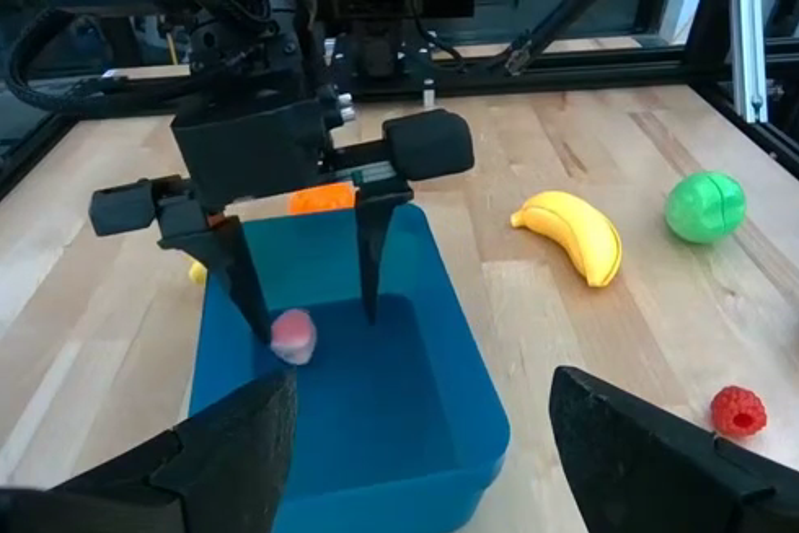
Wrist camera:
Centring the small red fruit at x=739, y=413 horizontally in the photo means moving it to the left.
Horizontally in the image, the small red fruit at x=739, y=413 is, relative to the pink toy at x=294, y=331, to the right.
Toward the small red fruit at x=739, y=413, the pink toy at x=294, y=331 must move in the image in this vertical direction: down.
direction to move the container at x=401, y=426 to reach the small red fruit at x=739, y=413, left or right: right
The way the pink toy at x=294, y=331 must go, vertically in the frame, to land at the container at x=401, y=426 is down.
